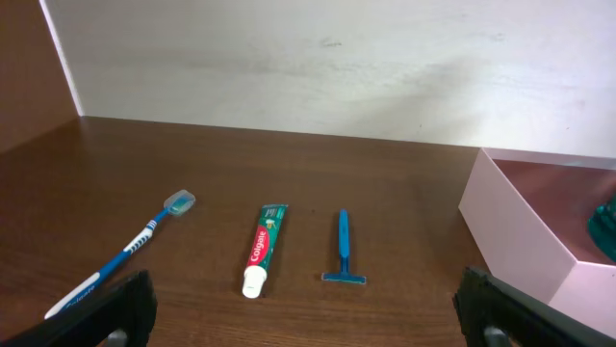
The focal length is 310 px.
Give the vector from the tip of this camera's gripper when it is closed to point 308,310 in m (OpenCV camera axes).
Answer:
(0.000, 0.089, 0.184)

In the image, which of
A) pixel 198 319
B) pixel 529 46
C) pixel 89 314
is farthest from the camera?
pixel 529 46

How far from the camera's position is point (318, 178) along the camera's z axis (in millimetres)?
480

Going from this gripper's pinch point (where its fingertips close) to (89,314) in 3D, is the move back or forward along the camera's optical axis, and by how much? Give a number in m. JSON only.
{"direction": "back", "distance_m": 0.028}

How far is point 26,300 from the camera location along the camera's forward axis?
0.897 feet

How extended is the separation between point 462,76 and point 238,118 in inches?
16.72

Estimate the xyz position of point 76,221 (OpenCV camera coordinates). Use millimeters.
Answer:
(-276, 56, 367)

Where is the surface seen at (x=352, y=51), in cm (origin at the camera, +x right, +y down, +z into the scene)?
(7.6, -21.3, 54.3)

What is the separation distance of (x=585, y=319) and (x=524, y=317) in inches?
10.24

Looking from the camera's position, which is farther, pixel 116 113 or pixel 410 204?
pixel 116 113

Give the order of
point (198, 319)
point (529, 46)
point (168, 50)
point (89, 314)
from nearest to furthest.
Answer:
point (89, 314) < point (198, 319) < point (529, 46) < point (168, 50)

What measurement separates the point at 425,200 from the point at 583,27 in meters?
0.383

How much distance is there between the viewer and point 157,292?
0.287 m

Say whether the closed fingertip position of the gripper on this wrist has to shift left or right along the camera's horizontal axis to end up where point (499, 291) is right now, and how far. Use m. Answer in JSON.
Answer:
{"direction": "right", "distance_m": 0.048}

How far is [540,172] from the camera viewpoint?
383 millimetres

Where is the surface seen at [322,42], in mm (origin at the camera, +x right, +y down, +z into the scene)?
(24, -227, 540)

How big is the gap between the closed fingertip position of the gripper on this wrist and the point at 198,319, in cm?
21.5

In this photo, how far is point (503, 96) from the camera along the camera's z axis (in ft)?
1.825

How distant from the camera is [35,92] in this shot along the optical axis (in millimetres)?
556

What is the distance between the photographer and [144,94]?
24.55 inches

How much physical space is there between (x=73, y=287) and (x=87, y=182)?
8.00 inches

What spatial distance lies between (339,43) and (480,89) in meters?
0.265

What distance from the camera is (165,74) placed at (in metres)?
0.598

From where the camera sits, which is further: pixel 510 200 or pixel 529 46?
pixel 529 46

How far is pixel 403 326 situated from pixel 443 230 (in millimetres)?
155

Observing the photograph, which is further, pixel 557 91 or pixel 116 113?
pixel 116 113

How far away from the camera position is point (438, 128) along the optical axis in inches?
23.61
